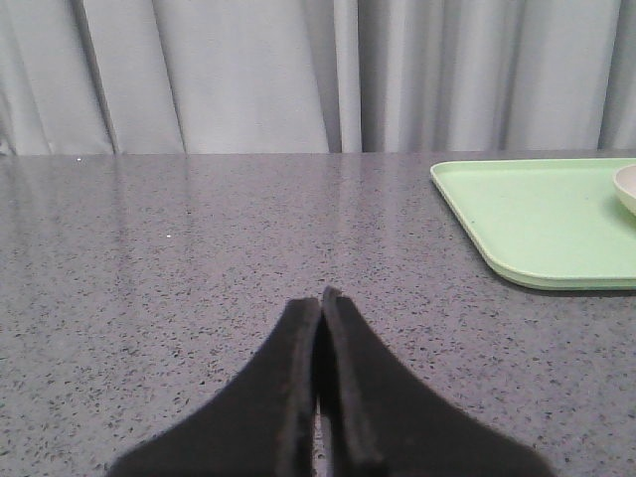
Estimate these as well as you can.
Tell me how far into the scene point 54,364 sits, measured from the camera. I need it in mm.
Depth: 256 mm.
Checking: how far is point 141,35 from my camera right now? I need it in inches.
I'd estimate 23.6 in.
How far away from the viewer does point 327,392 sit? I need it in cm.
9.8 cm or so.
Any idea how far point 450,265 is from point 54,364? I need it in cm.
That's roughly 25.2 cm.
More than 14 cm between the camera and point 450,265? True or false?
true
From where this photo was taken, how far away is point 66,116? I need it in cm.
I'd say 63.5 cm.
